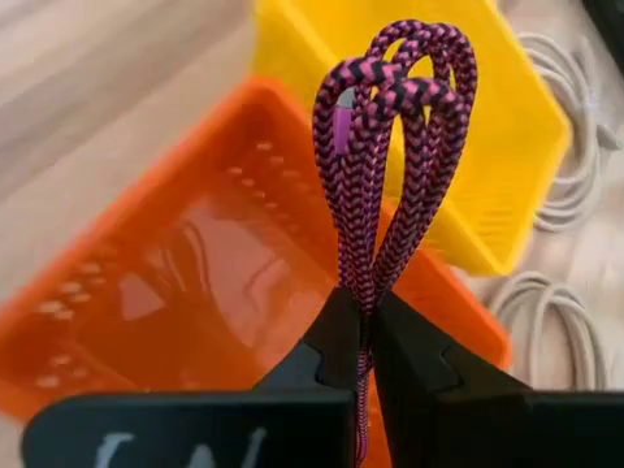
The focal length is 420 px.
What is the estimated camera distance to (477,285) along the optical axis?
0.276 meters

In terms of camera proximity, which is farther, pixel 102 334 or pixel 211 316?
pixel 211 316

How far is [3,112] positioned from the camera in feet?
0.524

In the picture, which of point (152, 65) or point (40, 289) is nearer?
point (40, 289)

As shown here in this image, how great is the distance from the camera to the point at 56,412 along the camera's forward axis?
35mm

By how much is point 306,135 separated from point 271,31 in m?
0.042

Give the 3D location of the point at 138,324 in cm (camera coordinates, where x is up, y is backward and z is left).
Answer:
(-3.5, -16.5, 6.7)

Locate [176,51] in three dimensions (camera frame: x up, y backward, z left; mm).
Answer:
(84, -196, 63)

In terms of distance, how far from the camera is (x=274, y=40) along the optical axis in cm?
15.6

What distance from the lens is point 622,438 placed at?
35 mm

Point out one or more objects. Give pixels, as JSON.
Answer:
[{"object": "purple-pink braided USB cable", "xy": [389, 124]}]

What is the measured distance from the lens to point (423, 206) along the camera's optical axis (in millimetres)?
89

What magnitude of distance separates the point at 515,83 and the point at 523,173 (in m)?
0.049

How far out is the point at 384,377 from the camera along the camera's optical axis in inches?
3.38

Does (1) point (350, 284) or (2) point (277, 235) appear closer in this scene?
(1) point (350, 284)

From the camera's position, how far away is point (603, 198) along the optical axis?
0.385 m

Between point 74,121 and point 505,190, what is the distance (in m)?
0.206

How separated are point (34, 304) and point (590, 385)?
0.372m
